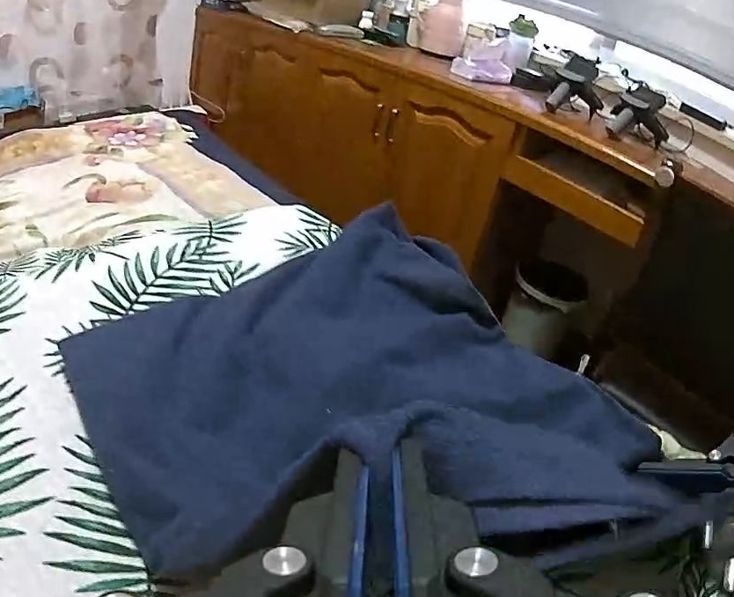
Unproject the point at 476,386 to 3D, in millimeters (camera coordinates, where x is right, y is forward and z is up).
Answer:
(60, 289, -48)

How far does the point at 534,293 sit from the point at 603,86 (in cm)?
62.5

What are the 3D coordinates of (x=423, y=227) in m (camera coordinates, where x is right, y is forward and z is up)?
(0.159, 1.515, 0.200)

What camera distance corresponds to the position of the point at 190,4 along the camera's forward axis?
1922 mm

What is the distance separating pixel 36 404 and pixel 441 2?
5.517 feet

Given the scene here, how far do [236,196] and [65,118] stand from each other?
118.3 centimetres

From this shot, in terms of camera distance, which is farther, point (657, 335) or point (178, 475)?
point (657, 335)

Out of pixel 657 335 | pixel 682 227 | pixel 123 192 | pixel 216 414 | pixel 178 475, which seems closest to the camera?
pixel 178 475

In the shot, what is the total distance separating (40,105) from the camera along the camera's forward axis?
153.2 cm

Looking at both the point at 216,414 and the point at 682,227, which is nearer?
the point at 216,414

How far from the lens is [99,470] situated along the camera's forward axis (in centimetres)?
24.1

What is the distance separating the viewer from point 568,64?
129.6cm

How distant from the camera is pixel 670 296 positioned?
2.575 feet

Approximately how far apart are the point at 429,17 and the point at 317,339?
159.1cm

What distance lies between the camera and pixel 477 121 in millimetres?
1298

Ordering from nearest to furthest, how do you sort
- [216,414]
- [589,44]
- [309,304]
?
[216,414], [309,304], [589,44]

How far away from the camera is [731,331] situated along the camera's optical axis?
2.356ft

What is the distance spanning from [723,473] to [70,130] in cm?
147.8

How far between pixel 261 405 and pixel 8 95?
188.3 centimetres

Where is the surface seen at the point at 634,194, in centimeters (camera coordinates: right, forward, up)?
(62.9, 115.6, 25.1)

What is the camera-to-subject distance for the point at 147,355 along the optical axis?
29.1 cm

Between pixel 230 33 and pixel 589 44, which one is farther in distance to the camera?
pixel 230 33

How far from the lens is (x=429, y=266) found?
35.9 cm
